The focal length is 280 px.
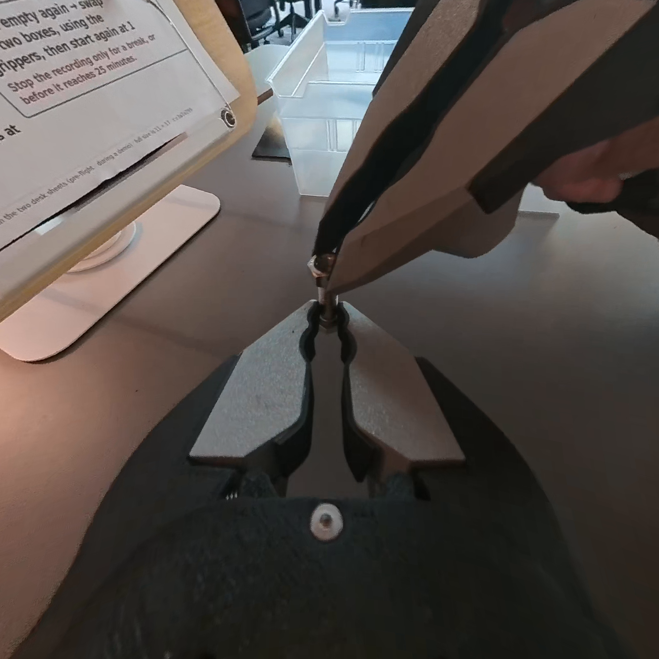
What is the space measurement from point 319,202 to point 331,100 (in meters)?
0.093

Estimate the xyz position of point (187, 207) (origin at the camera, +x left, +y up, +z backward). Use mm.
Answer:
(154, 132, -299)

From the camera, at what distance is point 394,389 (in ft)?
0.271

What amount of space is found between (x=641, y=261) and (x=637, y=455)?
174mm

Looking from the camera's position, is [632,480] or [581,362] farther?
[581,362]

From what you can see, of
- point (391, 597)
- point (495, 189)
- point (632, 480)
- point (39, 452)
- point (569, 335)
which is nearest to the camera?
point (391, 597)

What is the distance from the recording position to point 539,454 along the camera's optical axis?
0.162 meters

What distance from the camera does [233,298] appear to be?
0.770 ft

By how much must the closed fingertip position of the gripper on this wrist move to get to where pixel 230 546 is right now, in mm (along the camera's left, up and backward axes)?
(16, -52, 105)

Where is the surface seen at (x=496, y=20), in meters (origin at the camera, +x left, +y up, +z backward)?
(-0.049, 0.090, -0.081)

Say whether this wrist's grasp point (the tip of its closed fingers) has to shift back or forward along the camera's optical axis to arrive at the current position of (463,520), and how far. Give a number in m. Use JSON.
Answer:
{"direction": "back", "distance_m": 0.102}

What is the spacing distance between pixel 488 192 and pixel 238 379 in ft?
0.286

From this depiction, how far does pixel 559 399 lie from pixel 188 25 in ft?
1.213

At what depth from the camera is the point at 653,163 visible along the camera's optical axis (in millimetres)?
94

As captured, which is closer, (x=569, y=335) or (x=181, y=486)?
(x=181, y=486)

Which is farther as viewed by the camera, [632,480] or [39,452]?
[39,452]

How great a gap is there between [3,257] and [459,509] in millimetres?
205

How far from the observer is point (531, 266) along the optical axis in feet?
0.779

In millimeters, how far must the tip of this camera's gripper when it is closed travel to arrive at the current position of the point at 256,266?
128

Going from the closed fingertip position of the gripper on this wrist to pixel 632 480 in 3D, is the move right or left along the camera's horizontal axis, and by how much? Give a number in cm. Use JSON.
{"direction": "right", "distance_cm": 16.8}

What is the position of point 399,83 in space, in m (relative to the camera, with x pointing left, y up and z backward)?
(-0.025, 0.086, -0.097)

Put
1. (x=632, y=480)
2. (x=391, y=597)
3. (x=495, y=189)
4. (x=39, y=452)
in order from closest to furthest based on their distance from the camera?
(x=391, y=597)
(x=495, y=189)
(x=632, y=480)
(x=39, y=452)

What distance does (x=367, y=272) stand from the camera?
10.2 cm

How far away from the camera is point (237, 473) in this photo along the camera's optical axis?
0.203ft

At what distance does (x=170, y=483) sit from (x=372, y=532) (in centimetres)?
4.3

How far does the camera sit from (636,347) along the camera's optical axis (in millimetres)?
194

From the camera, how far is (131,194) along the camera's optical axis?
16.4cm
